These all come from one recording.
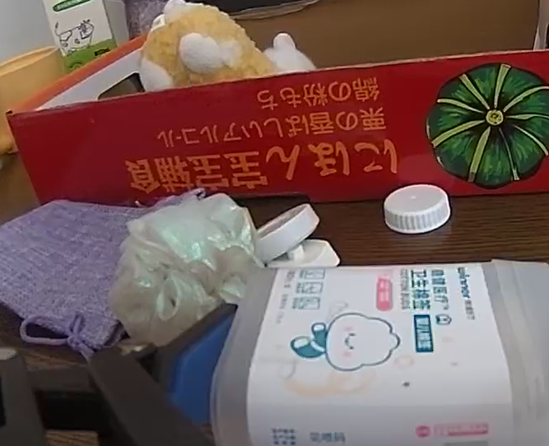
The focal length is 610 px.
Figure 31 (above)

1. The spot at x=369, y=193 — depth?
~0.295 m
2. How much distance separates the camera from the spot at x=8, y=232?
~0.328 m
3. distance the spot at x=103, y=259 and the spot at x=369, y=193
~0.134 m
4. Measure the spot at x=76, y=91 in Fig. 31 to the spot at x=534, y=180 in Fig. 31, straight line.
~0.309 m
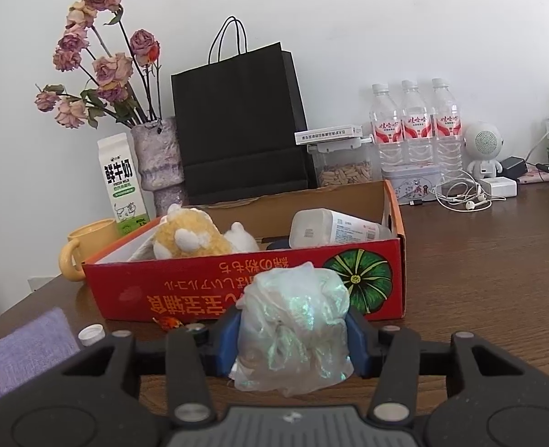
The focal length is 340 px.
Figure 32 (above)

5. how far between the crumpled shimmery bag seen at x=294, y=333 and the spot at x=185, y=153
~0.614 m
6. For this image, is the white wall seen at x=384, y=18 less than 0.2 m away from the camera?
No
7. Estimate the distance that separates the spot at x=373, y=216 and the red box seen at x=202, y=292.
~0.268 m
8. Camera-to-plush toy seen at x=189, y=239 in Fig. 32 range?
~0.283 m
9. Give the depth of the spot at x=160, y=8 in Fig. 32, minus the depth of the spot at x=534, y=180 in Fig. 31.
0.436 m
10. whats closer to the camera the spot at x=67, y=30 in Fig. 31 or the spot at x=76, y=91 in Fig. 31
The spot at x=76, y=91 in Fig. 31
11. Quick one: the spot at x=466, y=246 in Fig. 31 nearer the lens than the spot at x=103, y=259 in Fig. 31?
Yes
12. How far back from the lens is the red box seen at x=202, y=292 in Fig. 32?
~0.289 m
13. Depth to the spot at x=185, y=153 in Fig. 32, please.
~0.674 m
